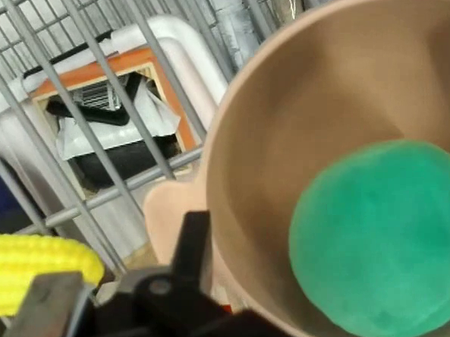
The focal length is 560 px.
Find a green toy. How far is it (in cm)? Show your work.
Position in the image: (388, 240)
Opposite edges: (351, 154), (427, 332)
Size in pixels = √((427 - 351)² + (332 - 154)²) = 194 px
Actual size ≈ 6.5 cm
Depth = focal length · actual size / size in pixels = 560 · 6.5 / 194 = 18.8 cm
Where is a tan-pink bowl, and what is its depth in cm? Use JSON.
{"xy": [410, 63], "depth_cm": 18.8}
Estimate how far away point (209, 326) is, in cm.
10.0
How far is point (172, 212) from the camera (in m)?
0.185
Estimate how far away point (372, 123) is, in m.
0.205
